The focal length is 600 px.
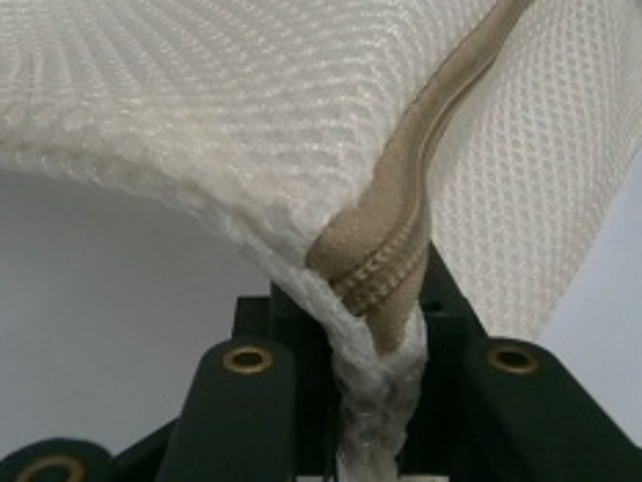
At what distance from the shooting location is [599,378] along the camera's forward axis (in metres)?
0.16

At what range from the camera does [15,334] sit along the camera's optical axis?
0.12 meters

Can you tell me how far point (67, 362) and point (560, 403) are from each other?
9.8 centimetres

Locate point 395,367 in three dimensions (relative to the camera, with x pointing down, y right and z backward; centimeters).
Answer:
(1.6, 0.9, -7.6)

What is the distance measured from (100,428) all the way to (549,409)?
8.9cm

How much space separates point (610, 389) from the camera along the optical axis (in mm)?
161

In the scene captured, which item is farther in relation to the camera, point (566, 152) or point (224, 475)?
point (566, 152)

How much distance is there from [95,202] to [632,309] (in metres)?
0.15

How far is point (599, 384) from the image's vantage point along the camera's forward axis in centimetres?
16.0

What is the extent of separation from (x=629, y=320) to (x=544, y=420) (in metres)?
0.13

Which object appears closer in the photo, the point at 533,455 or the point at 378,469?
the point at 533,455

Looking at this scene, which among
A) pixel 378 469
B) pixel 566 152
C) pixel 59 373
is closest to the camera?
pixel 378 469

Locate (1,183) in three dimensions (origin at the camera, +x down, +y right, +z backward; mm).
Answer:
(-14, -78, -140)

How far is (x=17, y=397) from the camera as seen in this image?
0.382ft

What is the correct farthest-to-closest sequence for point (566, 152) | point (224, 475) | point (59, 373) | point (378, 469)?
point (566, 152) > point (59, 373) > point (378, 469) > point (224, 475)

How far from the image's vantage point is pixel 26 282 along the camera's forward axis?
12.9 centimetres

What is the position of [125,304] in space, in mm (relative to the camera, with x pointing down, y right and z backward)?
(14, -44, -133)

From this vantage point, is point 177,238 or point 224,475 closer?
point 224,475

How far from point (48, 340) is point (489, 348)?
94 millimetres

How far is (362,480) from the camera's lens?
0.09m

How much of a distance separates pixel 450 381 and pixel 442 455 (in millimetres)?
12

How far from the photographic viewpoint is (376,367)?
76 millimetres

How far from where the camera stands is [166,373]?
12.8 centimetres
